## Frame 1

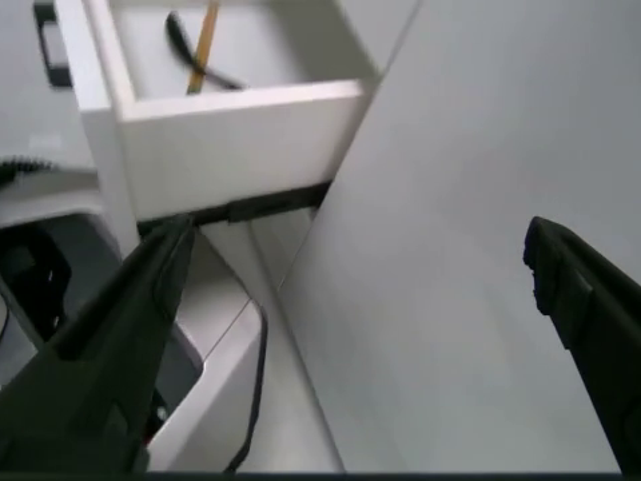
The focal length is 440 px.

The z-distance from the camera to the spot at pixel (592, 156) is 188 mm.
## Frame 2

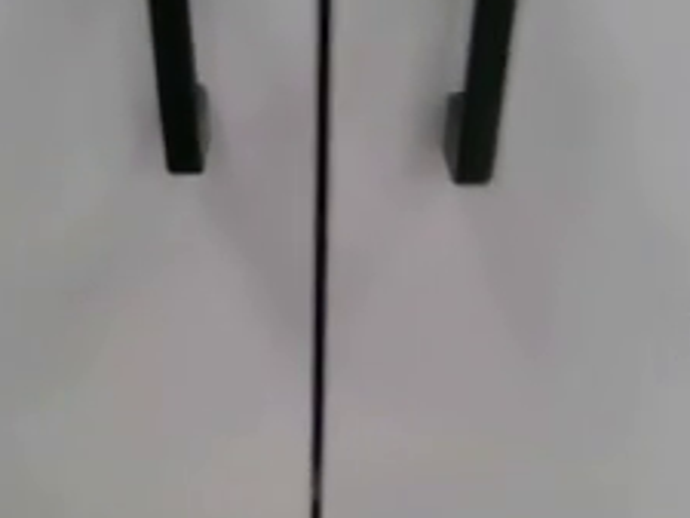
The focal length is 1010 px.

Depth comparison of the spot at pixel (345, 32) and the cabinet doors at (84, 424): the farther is the cabinet doors at (84, 424).
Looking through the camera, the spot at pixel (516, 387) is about 315 mm away.
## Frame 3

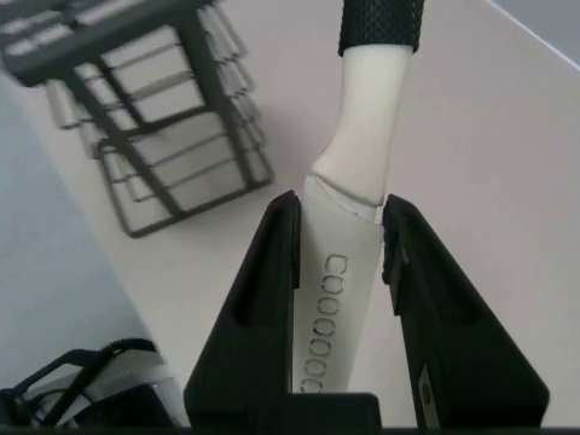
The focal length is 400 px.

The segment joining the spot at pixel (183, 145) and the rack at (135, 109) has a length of 61 mm.
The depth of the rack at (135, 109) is 387 mm.
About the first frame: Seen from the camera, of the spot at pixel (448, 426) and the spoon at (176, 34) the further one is the spoon at (176, 34).
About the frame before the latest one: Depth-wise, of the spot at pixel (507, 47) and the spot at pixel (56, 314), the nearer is the spot at pixel (507, 47).
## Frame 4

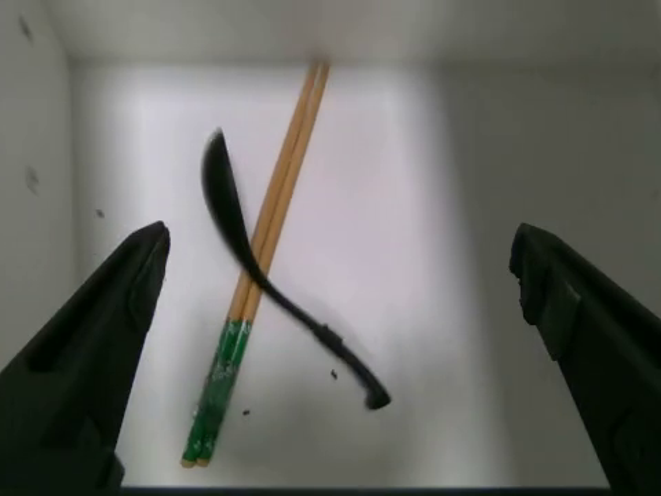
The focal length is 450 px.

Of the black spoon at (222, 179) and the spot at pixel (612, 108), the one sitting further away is the spot at pixel (612, 108).
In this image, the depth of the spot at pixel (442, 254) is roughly 274 mm.
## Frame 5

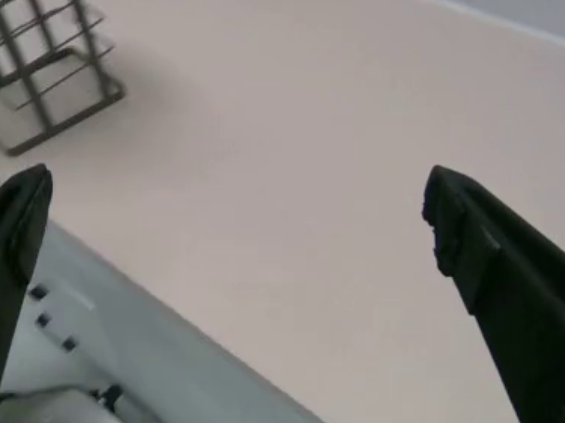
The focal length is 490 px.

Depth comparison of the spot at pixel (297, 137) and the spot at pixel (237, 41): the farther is the spot at pixel (237, 41).
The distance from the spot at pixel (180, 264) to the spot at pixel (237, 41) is 290 mm.
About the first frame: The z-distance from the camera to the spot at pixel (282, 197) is 452 mm.
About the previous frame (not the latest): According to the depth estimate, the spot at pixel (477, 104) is 289 mm from the camera.
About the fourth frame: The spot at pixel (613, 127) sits 294 mm from the camera.
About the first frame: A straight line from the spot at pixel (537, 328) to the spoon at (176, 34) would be 511 mm long.
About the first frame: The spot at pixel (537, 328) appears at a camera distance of 234 mm.
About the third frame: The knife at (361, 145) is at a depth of 101 mm.
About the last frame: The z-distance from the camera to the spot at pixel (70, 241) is 400 mm.
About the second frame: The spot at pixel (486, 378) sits 314 mm from the camera.
